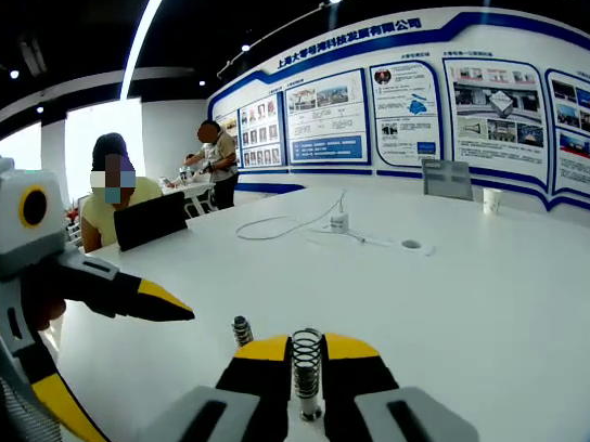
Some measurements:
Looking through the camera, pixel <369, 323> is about 0.221 meters away.
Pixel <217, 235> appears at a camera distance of 0.561 meters.
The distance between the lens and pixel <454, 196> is 1.423 meters.
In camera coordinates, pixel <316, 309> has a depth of 0.257 meters.
